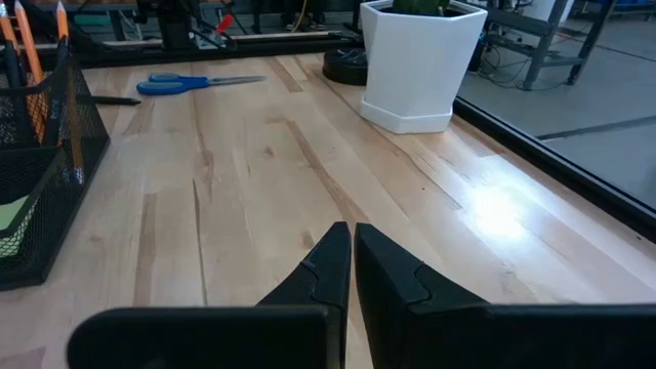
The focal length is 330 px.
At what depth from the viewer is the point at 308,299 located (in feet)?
0.197

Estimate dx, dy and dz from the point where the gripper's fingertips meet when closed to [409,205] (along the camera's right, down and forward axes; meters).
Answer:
(0.065, 0.002, 0.196)

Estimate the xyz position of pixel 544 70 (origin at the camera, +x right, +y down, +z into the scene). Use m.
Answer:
(1.998, -1.027, 3.019)

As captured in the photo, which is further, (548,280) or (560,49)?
(560,49)

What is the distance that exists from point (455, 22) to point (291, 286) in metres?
0.357

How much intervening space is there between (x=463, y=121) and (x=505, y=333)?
46.3 centimetres

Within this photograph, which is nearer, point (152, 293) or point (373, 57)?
point (152, 293)

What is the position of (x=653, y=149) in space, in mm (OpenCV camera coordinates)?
(1849, -188, 1866)

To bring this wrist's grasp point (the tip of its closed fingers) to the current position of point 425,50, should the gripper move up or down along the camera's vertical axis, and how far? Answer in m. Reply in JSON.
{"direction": "up", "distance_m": 0.160}

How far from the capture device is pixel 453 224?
28.5 cm

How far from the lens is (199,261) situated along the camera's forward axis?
24.4 cm

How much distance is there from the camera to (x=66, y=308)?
210 mm

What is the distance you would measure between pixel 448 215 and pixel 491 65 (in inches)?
130.62

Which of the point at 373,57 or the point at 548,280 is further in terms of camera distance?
the point at 373,57

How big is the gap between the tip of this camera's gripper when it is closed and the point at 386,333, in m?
0.041

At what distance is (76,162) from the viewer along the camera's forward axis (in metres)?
0.298

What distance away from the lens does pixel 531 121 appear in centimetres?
212.1

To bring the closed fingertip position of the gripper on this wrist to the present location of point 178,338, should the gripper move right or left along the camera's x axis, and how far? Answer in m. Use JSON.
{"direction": "left", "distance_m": 0.026}

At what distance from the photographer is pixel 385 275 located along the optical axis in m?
0.070

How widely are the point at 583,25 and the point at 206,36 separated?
14.321 ft

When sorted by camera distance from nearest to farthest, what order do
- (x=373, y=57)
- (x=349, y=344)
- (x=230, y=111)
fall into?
(x=349, y=344)
(x=373, y=57)
(x=230, y=111)

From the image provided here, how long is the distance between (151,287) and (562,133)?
237.5 centimetres

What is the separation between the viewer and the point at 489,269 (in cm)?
24.6

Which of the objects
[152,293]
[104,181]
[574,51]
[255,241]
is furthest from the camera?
[574,51]

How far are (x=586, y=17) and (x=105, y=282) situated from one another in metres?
4.736

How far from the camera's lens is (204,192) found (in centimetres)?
31.2

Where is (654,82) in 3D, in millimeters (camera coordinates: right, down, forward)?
(2772, -843, 2793)
